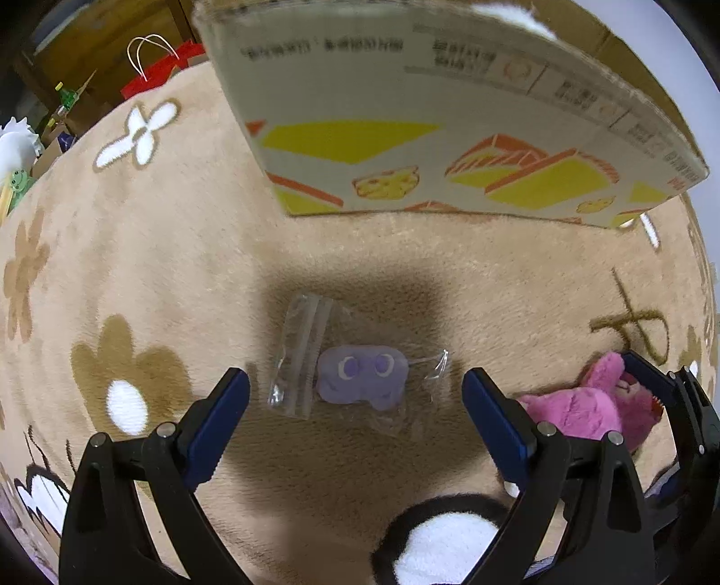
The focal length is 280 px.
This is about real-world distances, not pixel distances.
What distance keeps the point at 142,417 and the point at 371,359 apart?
0.14 m

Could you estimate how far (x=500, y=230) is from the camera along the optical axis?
0.453 ft

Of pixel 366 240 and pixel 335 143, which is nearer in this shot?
pixel 335 143

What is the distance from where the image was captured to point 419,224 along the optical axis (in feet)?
0.45

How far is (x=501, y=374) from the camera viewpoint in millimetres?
127

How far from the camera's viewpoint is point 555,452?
2.11 inches

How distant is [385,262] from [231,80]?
10.5cm

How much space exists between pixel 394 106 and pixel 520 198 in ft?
0.29

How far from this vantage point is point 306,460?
0.12m

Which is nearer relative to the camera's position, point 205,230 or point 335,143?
point 335,143

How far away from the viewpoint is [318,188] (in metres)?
0.11

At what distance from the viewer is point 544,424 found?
0.217 feet

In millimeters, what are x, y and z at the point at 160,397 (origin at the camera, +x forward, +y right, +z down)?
(120, -111, 58)

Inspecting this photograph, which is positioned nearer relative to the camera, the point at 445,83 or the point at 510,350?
the point at 445,83

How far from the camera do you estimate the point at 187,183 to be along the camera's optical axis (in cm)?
14.1

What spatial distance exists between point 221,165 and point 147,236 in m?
0.07

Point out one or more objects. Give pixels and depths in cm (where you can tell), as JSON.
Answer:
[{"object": "small lilac plush", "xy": [362, 371], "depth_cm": 11.5}, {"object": "bear", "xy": [580, 412], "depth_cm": 9.1}, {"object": "tan rug", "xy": [134, 251], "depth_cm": 13.4}, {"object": "red paper bag", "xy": [157, 74]}]

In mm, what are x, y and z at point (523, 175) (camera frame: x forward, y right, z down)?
(95, 72, -51)
